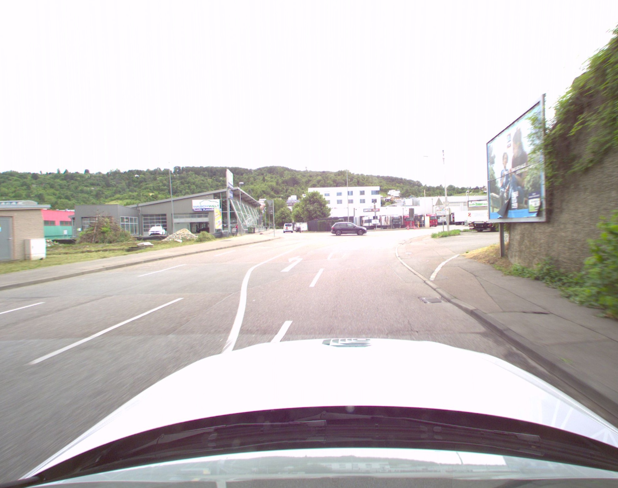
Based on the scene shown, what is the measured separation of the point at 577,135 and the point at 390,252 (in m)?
10.7

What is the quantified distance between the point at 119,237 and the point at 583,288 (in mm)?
34428

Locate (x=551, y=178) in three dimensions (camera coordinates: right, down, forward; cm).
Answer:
(511, -135, 560)

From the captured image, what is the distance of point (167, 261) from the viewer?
49.6ft

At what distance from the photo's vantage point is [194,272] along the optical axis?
1064 cm

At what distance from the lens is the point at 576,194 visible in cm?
525

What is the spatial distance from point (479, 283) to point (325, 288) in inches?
143

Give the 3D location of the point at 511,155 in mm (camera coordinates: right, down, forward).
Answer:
(5703, -2450, 7590)

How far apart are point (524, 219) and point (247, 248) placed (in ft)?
57.1

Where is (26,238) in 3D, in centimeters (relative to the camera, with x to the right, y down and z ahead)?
(-1530, -38, 1818)

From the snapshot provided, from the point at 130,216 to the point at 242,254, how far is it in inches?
1997

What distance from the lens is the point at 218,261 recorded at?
14.4m

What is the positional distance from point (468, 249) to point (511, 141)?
738 centimetres

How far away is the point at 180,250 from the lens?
19.8 m

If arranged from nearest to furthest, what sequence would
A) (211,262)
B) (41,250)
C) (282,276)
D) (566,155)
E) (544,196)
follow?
(566,155), (544,196), (282,276), (211,262), (41,250)

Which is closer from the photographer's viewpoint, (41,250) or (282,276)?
(282,276)

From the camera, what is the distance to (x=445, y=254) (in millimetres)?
13187

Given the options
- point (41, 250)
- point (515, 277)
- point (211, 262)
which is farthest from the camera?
point (41, 250)

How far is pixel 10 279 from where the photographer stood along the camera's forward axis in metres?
10.5

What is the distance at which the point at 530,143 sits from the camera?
21.1ft

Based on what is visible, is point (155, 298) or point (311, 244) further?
point (311, 244)

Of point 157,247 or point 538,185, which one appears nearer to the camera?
point 538,185

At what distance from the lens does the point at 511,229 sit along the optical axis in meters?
8.24
